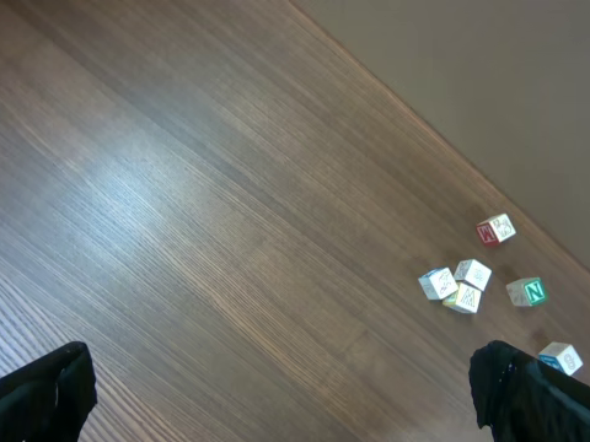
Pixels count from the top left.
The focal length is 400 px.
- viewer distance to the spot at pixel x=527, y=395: 0.078 metres
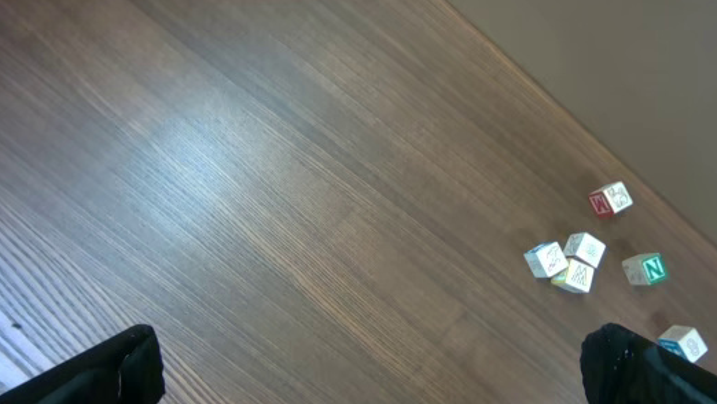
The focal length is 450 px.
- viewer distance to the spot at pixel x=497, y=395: 0.474 metres
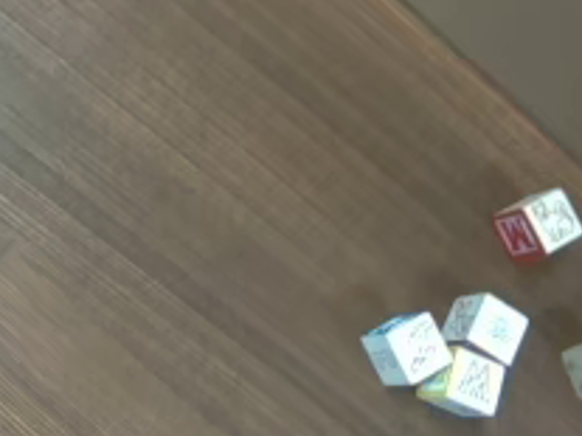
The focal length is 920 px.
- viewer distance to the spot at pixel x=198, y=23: 0.543 metres
